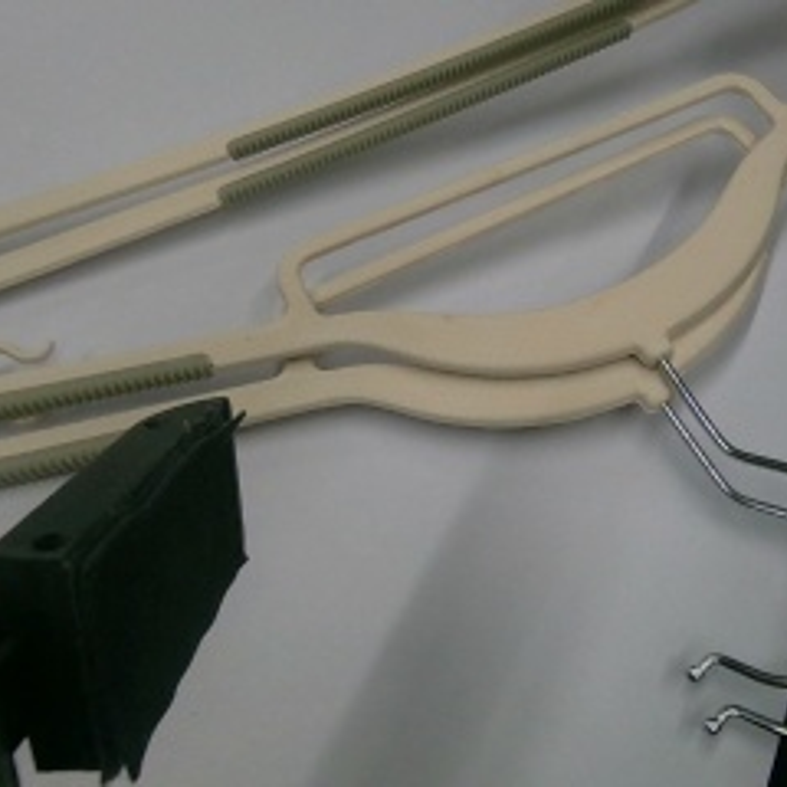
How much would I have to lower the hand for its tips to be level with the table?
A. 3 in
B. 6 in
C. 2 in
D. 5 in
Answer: C
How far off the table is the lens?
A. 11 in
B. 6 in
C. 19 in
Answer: B
